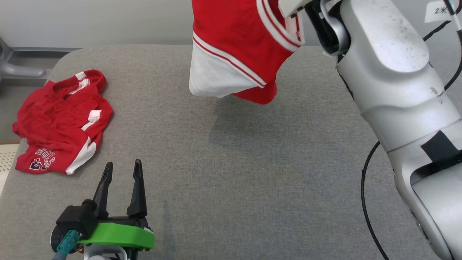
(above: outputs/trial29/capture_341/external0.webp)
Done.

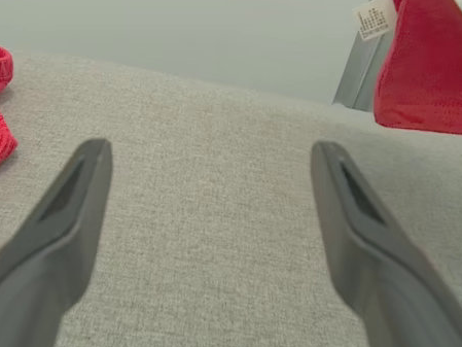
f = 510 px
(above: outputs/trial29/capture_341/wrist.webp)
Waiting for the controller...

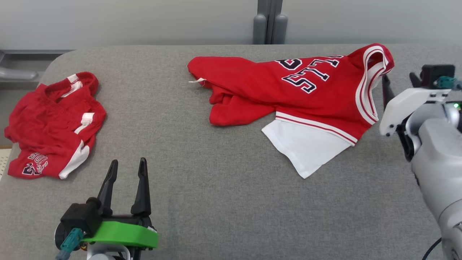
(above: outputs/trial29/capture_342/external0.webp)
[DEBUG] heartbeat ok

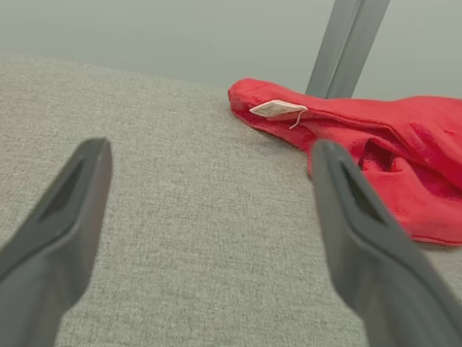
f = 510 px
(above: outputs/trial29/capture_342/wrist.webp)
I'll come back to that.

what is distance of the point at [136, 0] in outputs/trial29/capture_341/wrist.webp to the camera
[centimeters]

71.6

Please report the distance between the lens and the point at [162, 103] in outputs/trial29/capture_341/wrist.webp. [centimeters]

40.4

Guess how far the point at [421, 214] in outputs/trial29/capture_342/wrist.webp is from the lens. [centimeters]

30.4

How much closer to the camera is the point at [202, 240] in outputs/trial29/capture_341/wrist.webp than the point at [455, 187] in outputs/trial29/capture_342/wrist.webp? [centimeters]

7.1

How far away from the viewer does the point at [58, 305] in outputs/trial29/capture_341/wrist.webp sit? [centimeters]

7.7

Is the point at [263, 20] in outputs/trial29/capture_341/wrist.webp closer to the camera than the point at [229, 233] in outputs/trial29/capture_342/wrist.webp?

No

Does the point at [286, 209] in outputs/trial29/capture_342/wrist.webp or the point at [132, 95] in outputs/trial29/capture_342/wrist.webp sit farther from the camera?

point at [132, 95] in outputs/trial29/capture_342/wrist.webp

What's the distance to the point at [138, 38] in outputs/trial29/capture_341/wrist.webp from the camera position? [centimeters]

74.8

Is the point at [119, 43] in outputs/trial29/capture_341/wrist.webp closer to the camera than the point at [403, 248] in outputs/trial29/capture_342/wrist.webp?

No

